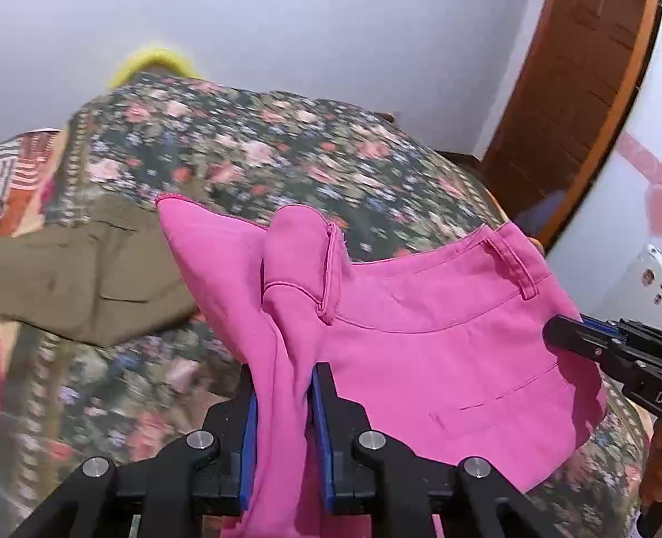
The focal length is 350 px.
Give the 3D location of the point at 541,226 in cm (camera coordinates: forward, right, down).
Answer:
(161.1, 115.1, -24.2)

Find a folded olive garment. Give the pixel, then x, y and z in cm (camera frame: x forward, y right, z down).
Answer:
[88, 285], at (31.5, -26.7, 1.5)

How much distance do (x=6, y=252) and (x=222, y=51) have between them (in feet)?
4.110

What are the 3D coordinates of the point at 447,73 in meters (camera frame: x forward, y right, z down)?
(1.740, 0.724, -1.157)

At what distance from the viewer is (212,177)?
19.50 inches

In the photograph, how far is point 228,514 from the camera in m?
0.061

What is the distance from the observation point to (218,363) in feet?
0.841

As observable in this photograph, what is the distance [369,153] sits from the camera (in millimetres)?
576

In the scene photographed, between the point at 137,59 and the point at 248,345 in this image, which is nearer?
the point at 248,345

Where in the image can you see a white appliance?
[648, 279]

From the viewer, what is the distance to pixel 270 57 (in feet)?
4.207

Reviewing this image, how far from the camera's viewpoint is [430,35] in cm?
150.1

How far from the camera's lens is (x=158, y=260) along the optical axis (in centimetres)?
35.9

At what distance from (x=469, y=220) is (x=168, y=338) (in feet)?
1.520

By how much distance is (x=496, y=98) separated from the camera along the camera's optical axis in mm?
2037

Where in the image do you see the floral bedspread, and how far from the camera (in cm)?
[284, 150], 57.6 cm

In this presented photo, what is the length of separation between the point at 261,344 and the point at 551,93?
239.7 cm

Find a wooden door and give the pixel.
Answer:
(581, 66)

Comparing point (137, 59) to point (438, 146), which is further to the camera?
point (438, 146)

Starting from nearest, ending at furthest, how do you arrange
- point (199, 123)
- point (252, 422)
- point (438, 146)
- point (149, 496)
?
point (149, 496) < point (252, 422) < point (199, 123) < point (438, 146)

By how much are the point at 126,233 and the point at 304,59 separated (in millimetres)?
1342
